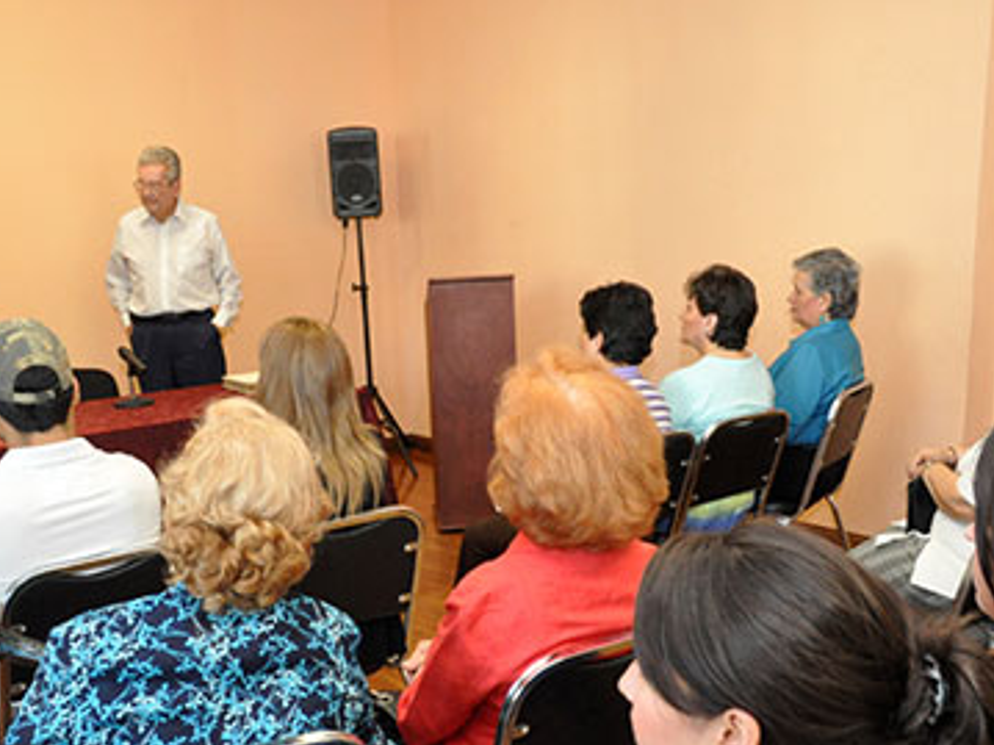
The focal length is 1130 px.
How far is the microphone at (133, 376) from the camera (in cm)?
382.6
